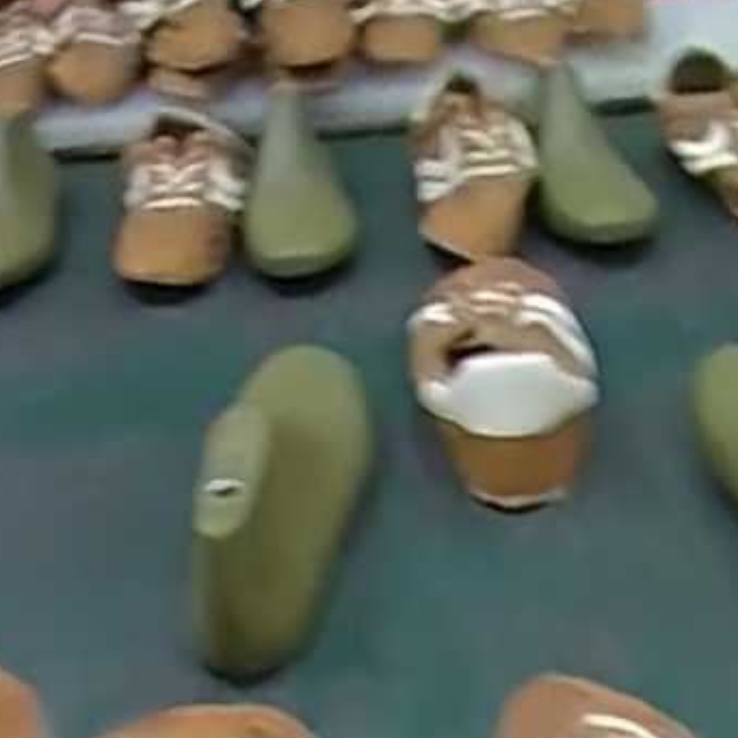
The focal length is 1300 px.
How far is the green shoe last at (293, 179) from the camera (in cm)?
105.3
